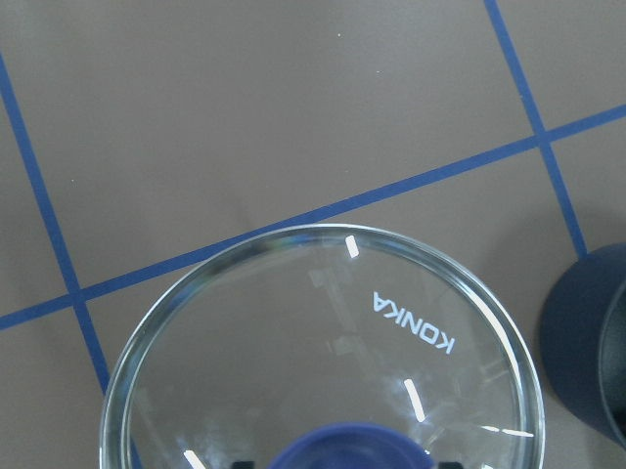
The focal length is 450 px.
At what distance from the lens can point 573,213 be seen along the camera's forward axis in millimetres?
380

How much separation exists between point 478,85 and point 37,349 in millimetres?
416

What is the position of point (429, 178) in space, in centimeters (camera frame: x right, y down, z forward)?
(9.6, -4.8, 37.5)

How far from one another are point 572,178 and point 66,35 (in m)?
0.432

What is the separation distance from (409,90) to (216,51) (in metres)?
0.161

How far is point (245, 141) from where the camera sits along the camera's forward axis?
0.368 metres

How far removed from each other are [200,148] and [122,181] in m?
0.067

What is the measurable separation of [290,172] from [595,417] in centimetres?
28.2

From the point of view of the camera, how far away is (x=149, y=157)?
1.196 feet

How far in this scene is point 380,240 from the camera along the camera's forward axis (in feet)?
0.730

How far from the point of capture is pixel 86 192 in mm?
362

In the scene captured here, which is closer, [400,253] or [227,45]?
[400,253]

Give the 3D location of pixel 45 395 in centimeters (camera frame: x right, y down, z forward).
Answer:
(-21.1, 12.6, 35.7)

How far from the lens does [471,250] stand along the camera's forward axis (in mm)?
375

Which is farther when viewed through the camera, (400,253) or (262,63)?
(262,63)

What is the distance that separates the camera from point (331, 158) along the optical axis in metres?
0.371

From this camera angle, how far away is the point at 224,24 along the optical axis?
36.9 cm

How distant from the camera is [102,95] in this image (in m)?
0.364

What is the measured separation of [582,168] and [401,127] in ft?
0.516

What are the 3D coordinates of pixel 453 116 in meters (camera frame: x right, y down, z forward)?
(0.116, -0.099, 0.377)

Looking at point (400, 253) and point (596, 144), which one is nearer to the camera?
point (400, 253)
